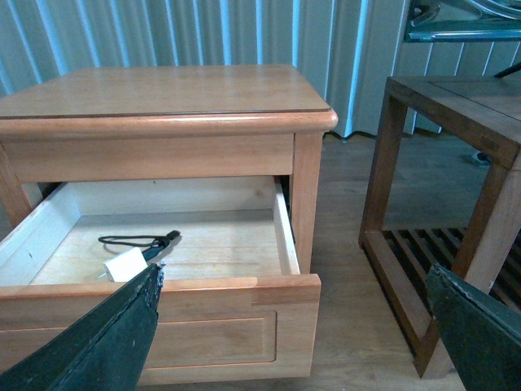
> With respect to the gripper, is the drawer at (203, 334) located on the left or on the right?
left
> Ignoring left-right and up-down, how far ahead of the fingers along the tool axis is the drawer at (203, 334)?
5.0 inches
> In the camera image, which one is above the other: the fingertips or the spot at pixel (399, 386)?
the fingertips
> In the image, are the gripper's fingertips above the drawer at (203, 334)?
yes
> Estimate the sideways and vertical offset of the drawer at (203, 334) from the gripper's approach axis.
left: 2.5 inches / down: 7.7 inches
